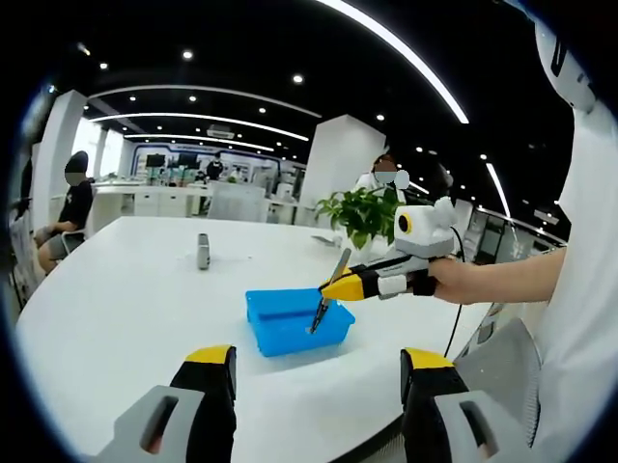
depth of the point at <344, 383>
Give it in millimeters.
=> 252 mm
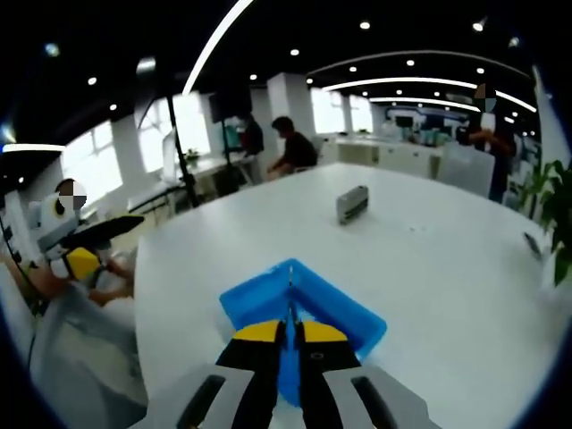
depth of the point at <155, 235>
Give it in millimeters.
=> 541 mm
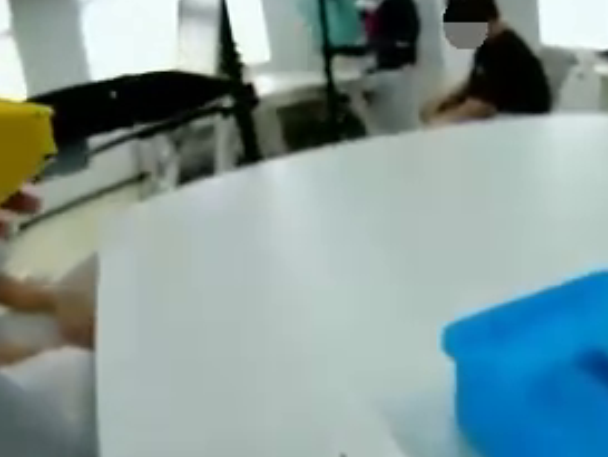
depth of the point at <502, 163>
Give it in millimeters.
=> 601 mm
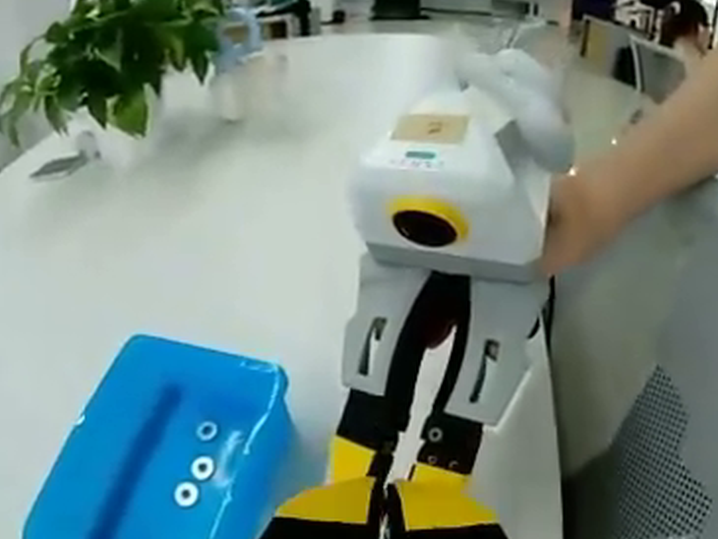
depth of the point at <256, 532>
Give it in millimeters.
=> 200 mm
